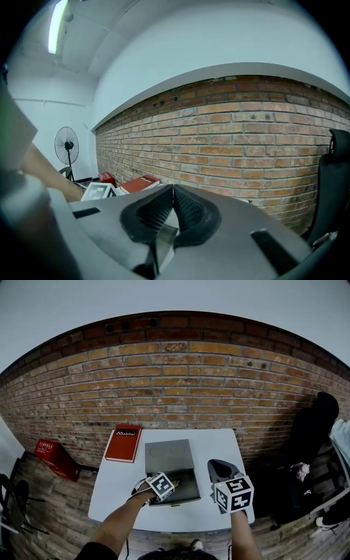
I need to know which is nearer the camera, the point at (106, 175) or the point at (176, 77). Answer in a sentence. Between the point at (176, 77) and the point at (106, 175), the nearer to the camera turns out to be the point at (176, 77).
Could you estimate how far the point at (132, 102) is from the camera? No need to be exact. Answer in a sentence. The distance from the camera to the point at (132, 102) is 0.62 metres.
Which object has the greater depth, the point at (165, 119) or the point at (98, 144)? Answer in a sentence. Between the point at (165, 119) and the point at (98, 144), the greater distance from the camera belongs to the point at (98, 144).
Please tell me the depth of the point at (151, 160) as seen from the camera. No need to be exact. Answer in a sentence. The camera is separated from the point at (151, 160) by 0.63 metres.
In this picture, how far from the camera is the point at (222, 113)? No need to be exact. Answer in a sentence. The distance between the lens and the point at (222, 113) is 0.39 metres.
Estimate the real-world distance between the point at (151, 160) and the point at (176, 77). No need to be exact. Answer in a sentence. A straight line from the point at (151, 160) to the point at (176, 77) would be 0.59 metres long.
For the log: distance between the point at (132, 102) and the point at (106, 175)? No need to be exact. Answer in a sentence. In the real scene, the point at (132, 102) and the point at (106, 175) are separated by 1.21 metres, point to point.
